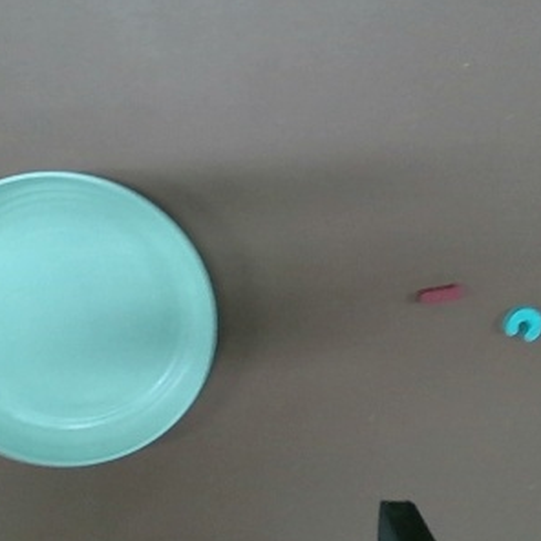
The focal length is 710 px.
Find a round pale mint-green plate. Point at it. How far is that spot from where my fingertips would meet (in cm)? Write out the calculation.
Where the fingertips would meet: pixel (171, 517), depth ≈ 16.4 cm
Round pale mint-green plate: pixel (57, 300), depth ≈ 46.6 cm
Ahead = object depth - fingertip depth = 46.6 - 16.4 = 30.2 cm
Right of the fingertips ≈ -9.4 cm
Down from the fingertips ≈ -2.9 cm
Total distance = sqrt(ahead^2 + right^2 + down^2) = sqrt(30.2^2 + (-9.4)^2 + (-2.9)^2) = 31.8 cm
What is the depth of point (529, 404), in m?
0.500
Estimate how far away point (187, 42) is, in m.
0.435
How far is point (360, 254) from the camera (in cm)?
47.0
